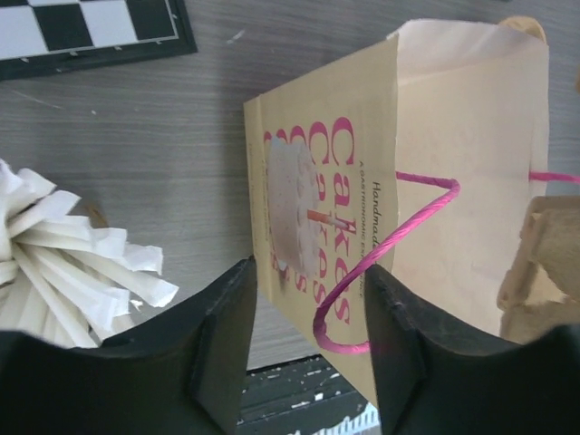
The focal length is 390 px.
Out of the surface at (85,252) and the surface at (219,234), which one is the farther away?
the surface at (219,234)

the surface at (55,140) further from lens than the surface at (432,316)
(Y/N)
Y

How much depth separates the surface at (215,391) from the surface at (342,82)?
140 mm

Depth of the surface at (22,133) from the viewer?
350 mm

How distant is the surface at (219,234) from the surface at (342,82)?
250 mm

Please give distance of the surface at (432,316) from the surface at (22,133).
384 mm

